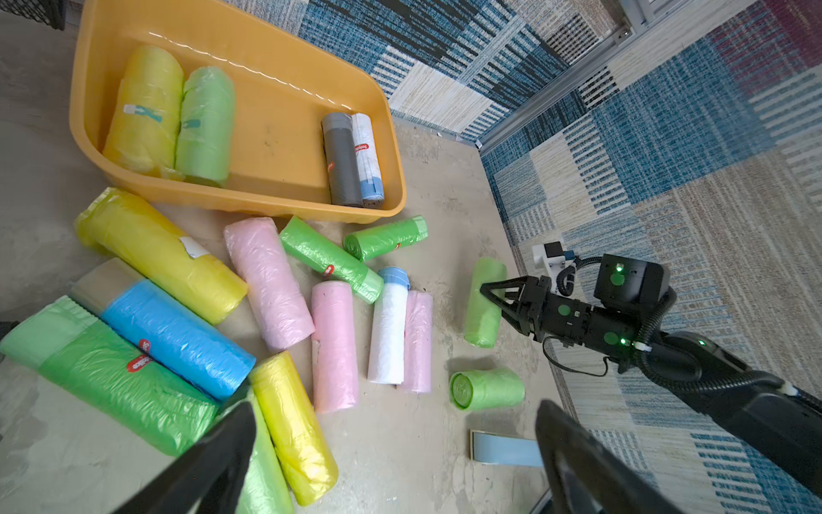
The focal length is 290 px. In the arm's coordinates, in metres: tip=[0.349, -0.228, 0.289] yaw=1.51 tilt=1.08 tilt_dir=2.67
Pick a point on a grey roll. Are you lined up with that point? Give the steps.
Grey roll: pixel (338, 136)
Spot straight below the gripper: (237, 410)
Error right in the image ~ 0.050 m
Error up in the image ~ 0.338 m
Image right, in the arm's axes = (cos(yaw), sin(yaw)) = (cos(1.51), sin(1.51)) = (0.061, 0.998)
Image up, in the arm's axes = (-sin(yaw), cos(yaw)) = (-0.998, 0.061)
Move = error right * image right + error up * image up = 0.050 * (0.061, 0.998) + 0.338 * (-0.998, 0.061) = (-0.334, 0.071) m
Target = tip + move = (0.349, -0.228) + (-0.334, 0.071) = (0.015, -0.157) m
Distance to move = sqrt((-0.334)**2 + 0.071**2) = 0.341 m
Lined up (within 0.02 m)? 0.341 >= 0.02, so no
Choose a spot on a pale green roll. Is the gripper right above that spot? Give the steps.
Pale green roll: pixel (209, 100)
Spot straight below the gripper: (237, 410)
Error right in the image ~ -0.103 m
Error up in the image ~ 0.280 m
Image right, in the arm's axes = (cos(yaw), sin(yaw)) = (cos(1.51), sin(1.51)) = (0.061, 0.998)
Image up, in the arm's axes = (-sin(yaw), cos(yaw)) = (-0.998, 0.061)
Move = error right * image right + error up * image up = -0.103 * (0.061, 0.998) + 0.280 * (-0.998, 0.061) = (-0.286, -0.086) m
Target = tip + move = (0.349, -0.228) + (-0.286, -0.086) = (0.063, -0.314) m
Distance to move = sqrt((-0.286)**2 + (-0.086)**2) = 0.299 m
Lined up (within 0.02 m)? 0.299 >= 0.02, so no
